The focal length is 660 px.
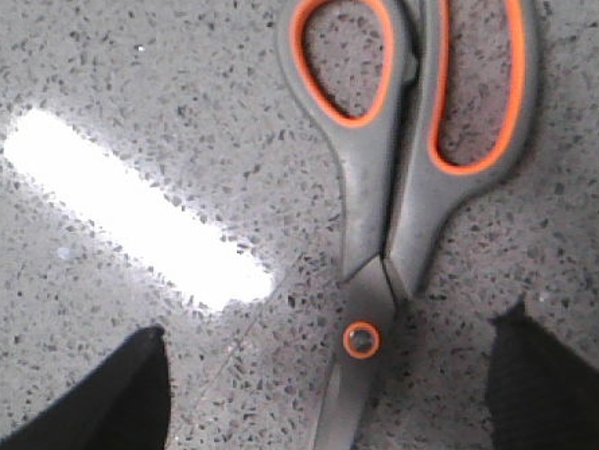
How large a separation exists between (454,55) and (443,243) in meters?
0.058

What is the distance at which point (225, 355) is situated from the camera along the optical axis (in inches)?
8.22

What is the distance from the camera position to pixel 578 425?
81mm

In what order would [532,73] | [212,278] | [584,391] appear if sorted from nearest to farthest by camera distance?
[584,391]
[532,73]
[212,278]

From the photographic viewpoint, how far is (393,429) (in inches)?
8.04

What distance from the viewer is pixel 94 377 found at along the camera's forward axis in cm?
9.7

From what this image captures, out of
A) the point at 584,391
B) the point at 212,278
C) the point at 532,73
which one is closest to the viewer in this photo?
the point at 584,391

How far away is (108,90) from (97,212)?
0.127ft

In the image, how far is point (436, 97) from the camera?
0.629 feet

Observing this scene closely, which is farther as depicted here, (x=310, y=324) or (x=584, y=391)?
(x=310, y=324)

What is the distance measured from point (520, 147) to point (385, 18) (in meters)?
0.055

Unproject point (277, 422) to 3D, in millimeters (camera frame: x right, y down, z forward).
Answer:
(-6, 60, 207)

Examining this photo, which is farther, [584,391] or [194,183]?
[194,183]

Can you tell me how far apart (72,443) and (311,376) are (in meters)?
0.130

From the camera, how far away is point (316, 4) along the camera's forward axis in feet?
0.655

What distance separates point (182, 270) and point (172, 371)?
0.103 feet

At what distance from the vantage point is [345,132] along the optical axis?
0.193 meters

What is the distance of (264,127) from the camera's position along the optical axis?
0.678 feet

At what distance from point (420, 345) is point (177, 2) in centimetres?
13.2

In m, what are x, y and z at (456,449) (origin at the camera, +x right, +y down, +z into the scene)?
(0.048, 0.068, 0.203)

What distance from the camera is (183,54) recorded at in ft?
0.686

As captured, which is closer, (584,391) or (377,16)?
(584,391)

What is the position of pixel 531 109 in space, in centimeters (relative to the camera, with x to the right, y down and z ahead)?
(6.8, -3.4, 18.9)
